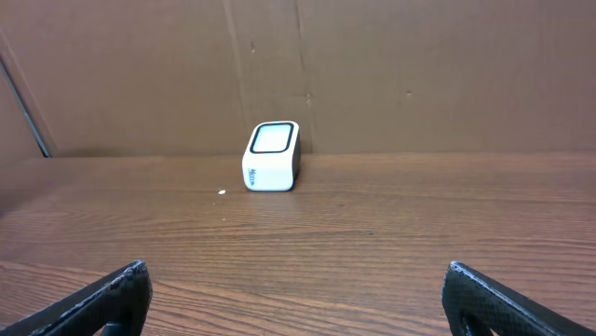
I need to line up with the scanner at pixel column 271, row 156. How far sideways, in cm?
left 4.3 cm
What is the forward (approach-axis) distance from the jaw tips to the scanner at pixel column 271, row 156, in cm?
40.3 cm
